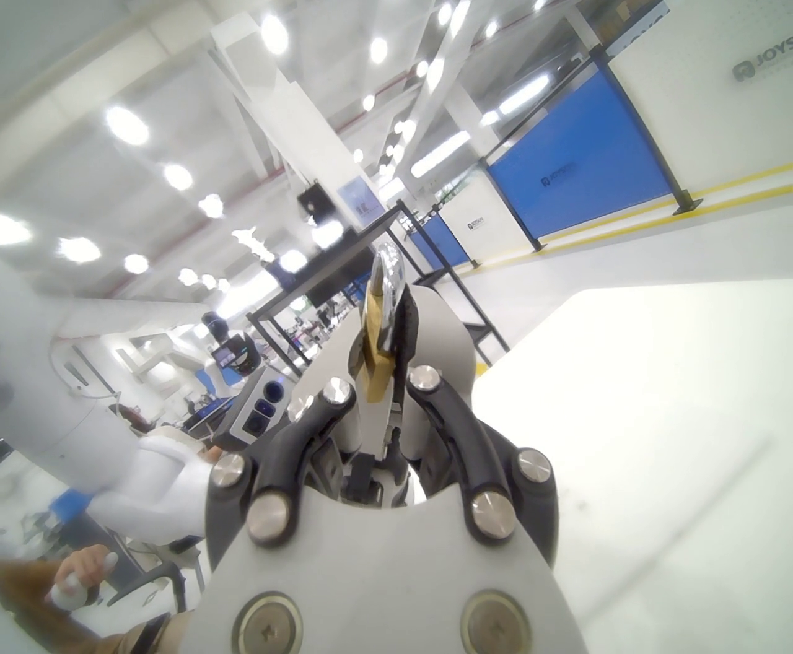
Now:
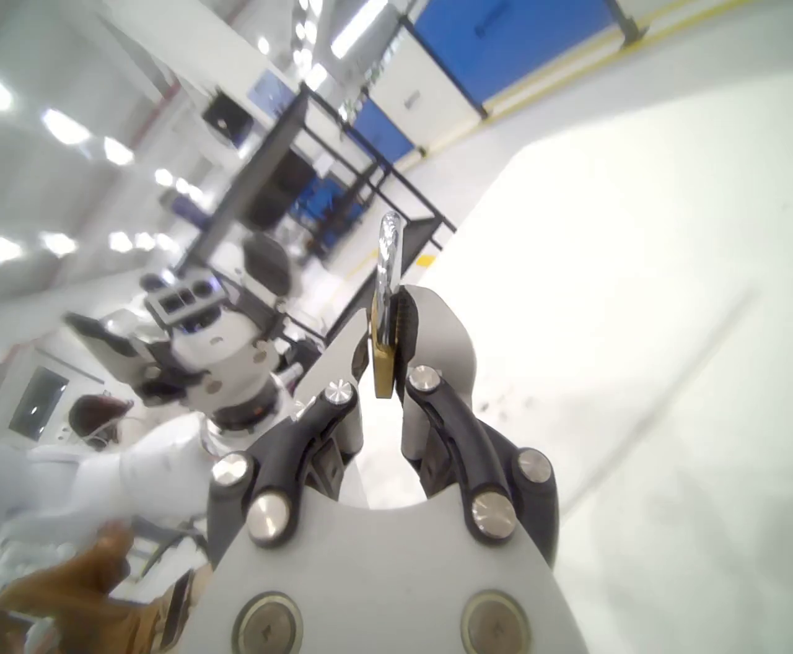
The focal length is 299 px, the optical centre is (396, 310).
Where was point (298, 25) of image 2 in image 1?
[390, 146]
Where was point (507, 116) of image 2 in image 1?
[558, 252]
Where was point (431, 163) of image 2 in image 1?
[483, 275]
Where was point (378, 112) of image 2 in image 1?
[443, 226]
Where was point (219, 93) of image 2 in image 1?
[315, 183]
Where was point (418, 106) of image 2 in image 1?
[479, 229]
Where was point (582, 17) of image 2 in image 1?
[638, 184]
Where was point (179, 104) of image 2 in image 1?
[278, 183]
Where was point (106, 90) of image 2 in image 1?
[226, 158]
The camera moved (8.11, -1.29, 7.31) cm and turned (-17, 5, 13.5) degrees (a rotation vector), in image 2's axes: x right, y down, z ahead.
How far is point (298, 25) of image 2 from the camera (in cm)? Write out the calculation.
Same point in image 1: (390, 146)
Lens distortion: too large to triangulate
Depth ≈ 461.2 cm
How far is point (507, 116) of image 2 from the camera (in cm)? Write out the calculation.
Same point in image 1: (558, 252)
Lens distortion: small
With the camera's turn undone = (558, 252) rotated by (17, -5, -13.5) degrees = (514, 118)
Parallax in x = 514 − 507 = 7 px, too small to triangulate
Depth ≈ 234.1 cm
